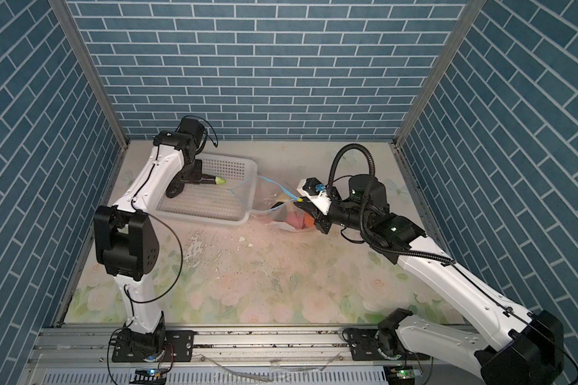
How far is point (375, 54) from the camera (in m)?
0.967
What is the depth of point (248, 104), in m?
1.115
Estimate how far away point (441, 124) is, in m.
1.007
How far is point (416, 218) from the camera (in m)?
1.019
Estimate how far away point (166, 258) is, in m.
0.909
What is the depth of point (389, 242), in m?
0.540
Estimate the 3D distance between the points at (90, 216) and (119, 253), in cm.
61.6
